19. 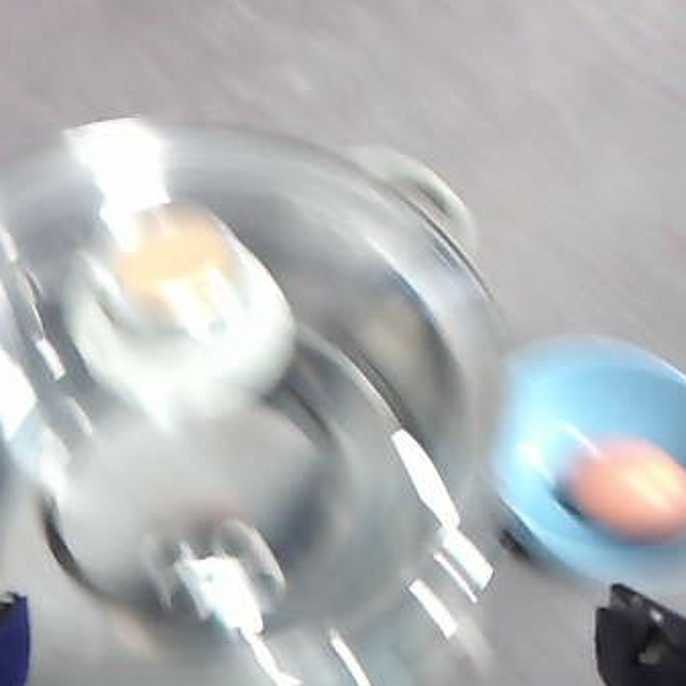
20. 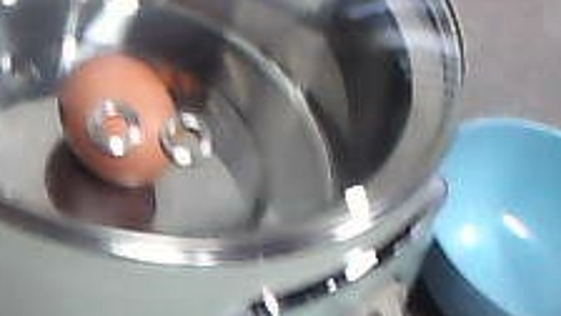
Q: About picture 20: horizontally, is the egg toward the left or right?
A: Left
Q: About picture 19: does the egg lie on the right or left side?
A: Right
